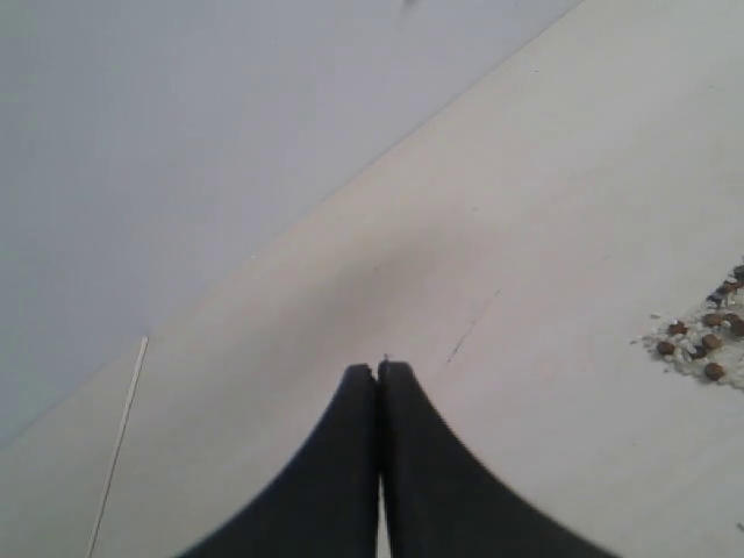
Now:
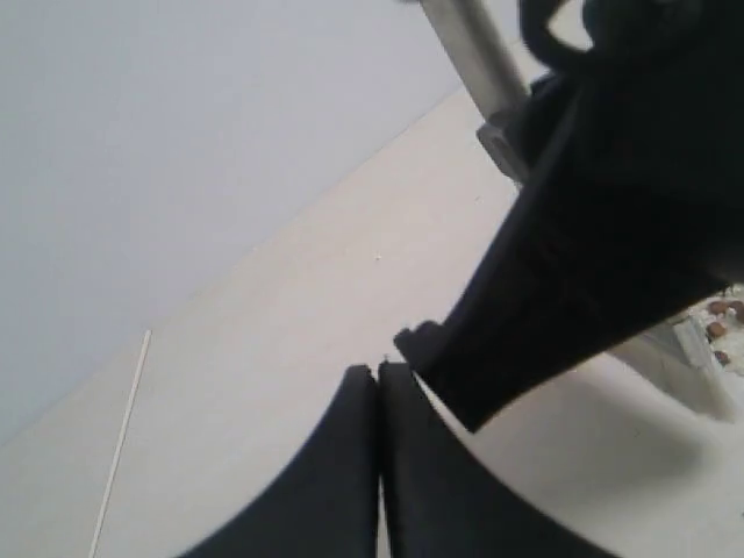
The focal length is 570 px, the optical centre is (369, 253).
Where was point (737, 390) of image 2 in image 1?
[733, 400]
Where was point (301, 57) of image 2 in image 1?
[303, 64]
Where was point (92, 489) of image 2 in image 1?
[88, 494]
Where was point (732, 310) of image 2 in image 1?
[729, 321]
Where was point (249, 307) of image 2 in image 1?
[247, 312]
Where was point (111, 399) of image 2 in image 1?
[108, 403]
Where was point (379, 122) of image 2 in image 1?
[379, 130]
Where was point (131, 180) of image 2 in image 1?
[132, 185]
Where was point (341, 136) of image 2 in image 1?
[341, 143]
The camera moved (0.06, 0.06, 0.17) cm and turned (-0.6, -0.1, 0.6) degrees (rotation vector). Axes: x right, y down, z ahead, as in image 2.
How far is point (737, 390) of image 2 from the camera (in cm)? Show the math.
In image 1: (733, 400)
Lens distortion: small
Corrected for the turn = (733, 400) rotated by (0.6, 0.1, -0.6) degrees = (735, 390)
Shift in x = 735 - 737 = -2 px, too small to triangulate
Estimated depth ≈ 25.4 cm
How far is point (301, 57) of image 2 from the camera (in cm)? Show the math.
In image 1: (303, 64)
Lens distortion: small
Corrected for the turn = (303, 64) rotated by (0.6, 0.1, -0.6) degrees = (302, 58)
Shift in x = 302 - 301 = 1 px, too small to triangulate
Estimated depth ≈ 60.6 cm
